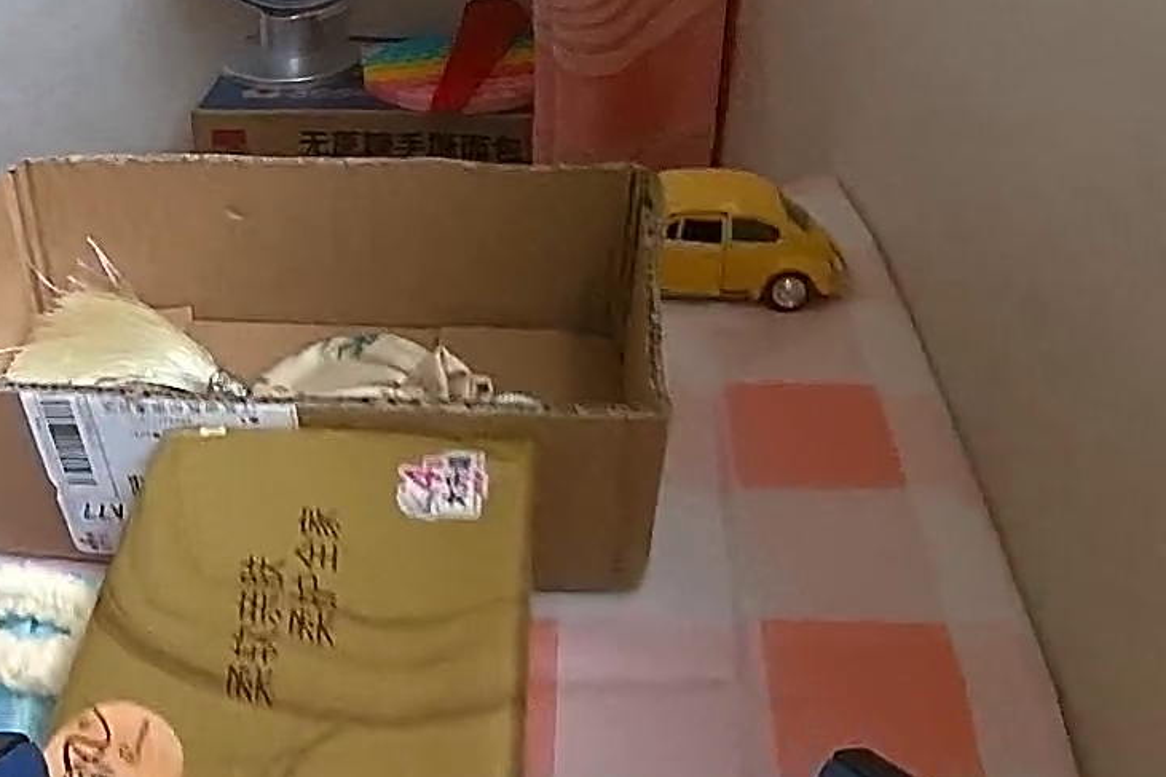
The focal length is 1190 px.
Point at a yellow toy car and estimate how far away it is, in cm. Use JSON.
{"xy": [737, 235], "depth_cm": 43.0}
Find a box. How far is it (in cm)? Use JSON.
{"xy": [508, 264], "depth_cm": 40.4}
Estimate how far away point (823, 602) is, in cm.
32.0
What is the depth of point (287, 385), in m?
0.36
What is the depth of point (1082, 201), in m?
0.29
